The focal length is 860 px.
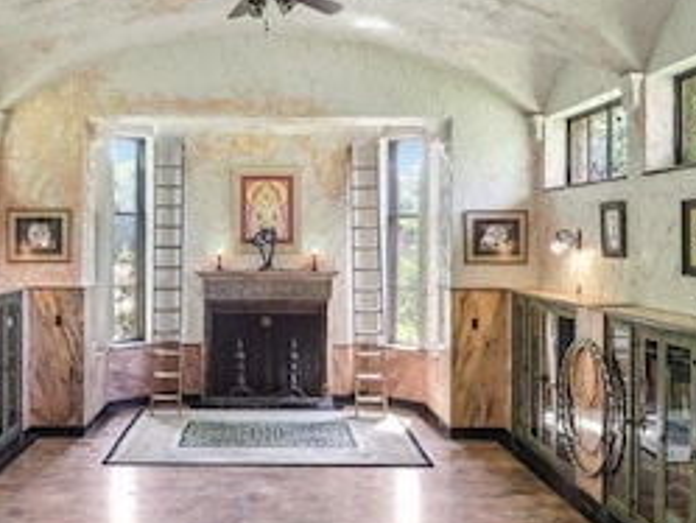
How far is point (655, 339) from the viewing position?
16.2 feet

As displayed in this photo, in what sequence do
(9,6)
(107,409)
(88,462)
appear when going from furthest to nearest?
(107,409) → (88,462) → (9,6)

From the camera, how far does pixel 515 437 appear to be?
7.64 meters

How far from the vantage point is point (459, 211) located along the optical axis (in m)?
7.96

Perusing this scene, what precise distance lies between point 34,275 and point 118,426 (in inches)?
66.4

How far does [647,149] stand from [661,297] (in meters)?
0.96

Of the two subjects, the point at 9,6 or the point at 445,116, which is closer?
the point at 9,6

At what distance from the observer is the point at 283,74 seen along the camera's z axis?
7.73m

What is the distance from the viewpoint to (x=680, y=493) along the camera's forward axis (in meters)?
4.80

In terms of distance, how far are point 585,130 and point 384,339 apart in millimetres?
3207

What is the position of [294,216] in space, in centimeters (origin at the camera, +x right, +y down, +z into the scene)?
(-60, -49, 930)

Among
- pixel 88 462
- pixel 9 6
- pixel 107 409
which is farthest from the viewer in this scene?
pixel 107 409

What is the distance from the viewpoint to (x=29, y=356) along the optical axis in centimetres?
764

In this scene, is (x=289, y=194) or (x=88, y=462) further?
(x=289, y=194)

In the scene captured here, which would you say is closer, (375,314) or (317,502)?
(317,502)

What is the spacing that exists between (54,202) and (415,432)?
3959 mm

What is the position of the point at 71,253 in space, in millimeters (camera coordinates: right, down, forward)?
(-2551, -80, 7717)

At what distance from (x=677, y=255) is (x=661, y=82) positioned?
117 cm

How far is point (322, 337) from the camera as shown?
917cm

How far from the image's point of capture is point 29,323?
763 cm

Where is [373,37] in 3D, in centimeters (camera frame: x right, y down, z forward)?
(20, -195, 753)

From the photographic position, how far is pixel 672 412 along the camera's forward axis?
481cm

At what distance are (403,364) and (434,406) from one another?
2.52ft
